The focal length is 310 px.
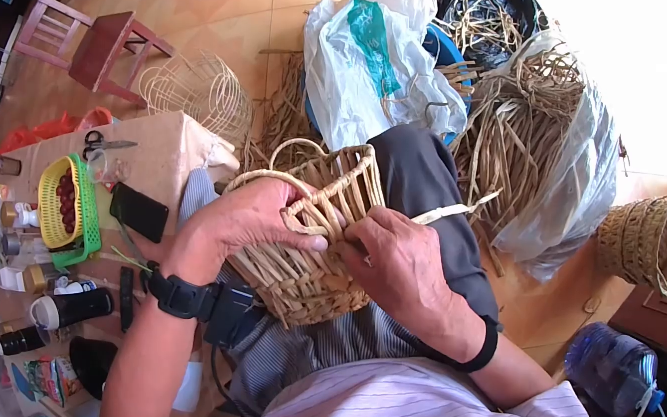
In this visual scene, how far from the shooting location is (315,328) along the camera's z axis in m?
0.413

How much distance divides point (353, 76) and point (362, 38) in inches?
4.61

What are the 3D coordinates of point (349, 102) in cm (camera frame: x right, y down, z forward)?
(3.9, -23.5, 65.5)

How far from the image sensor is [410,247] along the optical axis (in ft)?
0.938

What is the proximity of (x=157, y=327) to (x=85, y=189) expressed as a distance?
0.482 metres

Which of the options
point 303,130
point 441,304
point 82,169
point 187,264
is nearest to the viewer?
point 187,264

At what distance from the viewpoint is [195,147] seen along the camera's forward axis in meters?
0.555

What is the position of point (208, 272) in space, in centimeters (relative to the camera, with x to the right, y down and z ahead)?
(-11.5, 6.2, 26.5)

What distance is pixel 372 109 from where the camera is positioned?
732 millimetres

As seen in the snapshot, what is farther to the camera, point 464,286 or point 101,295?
point 101,295

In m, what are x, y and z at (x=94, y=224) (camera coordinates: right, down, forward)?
(-0.514, 0.042, 0.517)

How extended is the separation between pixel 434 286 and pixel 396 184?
6.79 inches

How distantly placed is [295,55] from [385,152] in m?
0.691

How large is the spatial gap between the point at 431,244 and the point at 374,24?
2.070 feet

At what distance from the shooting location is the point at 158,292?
234 millimetres

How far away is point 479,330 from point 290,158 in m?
0.723

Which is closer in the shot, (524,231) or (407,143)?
(407,143)

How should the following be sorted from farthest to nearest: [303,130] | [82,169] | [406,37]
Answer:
[303,130]
[406,37]
[82,169]

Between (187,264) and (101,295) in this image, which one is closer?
(187,264)

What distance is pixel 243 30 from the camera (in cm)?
95.4

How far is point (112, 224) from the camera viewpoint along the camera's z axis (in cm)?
52.2

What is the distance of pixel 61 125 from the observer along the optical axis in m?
0.810

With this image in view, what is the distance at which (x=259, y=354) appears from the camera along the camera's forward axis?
42.0 cm
